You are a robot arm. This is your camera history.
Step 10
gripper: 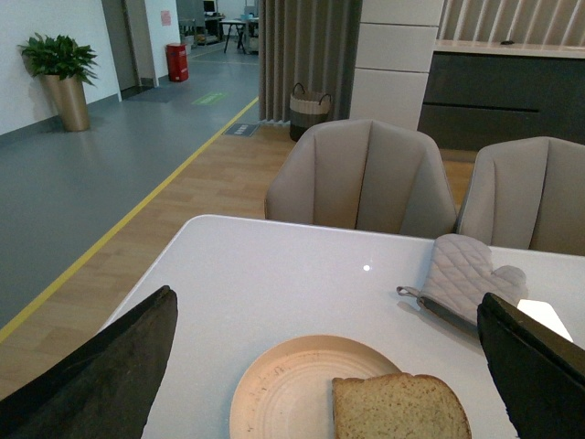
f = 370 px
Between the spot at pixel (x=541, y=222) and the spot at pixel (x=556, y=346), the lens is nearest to the spot at pixel (x=556, y=346).
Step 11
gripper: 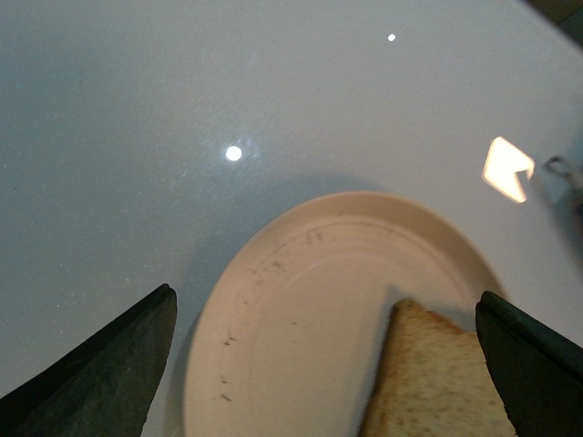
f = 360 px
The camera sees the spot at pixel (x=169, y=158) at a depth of 232 millimeters.
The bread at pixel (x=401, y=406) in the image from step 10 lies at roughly 399 millimeters from the camera.
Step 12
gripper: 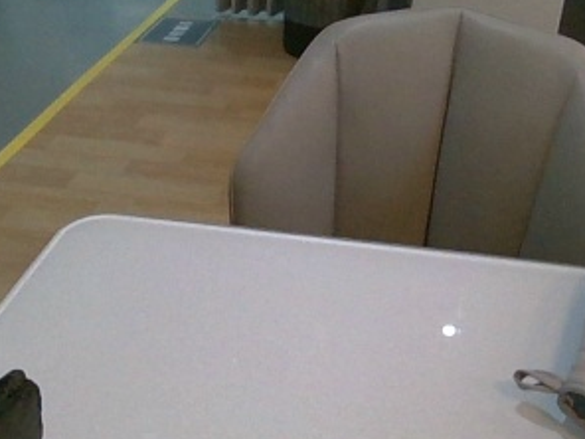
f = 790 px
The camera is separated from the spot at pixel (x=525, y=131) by 833 millimeters.
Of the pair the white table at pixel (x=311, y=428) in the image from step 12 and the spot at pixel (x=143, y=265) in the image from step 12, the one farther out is the spot at pixel (x=143, y=265) in the image from step 12.
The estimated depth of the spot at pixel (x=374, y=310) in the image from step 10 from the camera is 586 millimeters.
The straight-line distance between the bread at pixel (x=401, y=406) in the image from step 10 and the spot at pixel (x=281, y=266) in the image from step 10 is 347 millimeters.
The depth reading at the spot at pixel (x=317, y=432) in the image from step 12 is 573 millimeters.
